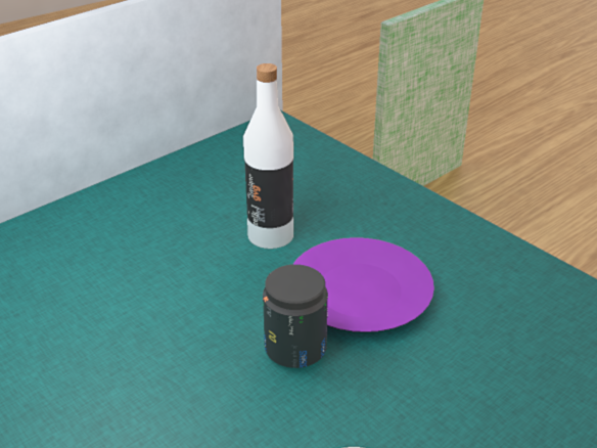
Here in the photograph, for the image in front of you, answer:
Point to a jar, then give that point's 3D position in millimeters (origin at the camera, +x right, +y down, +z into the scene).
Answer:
(295, 315), at (-3, 117, 1040)

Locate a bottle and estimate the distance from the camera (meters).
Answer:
[269,167], 1.230 meters

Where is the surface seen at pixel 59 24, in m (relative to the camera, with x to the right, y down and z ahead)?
(-0.384, -0.322, 1.293)

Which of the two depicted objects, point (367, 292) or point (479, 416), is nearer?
point (479, 416)

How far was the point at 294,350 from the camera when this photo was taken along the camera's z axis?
1076 mm

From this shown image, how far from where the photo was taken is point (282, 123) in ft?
3.99

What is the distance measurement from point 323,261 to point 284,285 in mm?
227

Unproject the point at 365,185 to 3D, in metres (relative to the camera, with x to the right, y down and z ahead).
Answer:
(0.121, -0.069, 1.472)

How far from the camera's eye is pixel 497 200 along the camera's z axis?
2.70 meters

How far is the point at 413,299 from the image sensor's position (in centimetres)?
120.1

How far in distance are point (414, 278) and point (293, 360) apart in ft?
0.84

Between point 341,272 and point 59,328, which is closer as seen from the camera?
point 59,328

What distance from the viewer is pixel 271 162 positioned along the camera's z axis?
1.23 metres

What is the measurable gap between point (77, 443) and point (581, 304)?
739mm

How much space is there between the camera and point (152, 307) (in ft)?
3.95

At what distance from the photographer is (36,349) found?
1131 mm

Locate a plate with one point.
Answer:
(370, 282)

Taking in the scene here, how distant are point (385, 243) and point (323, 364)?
0.884 feet

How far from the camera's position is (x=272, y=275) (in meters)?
1.07
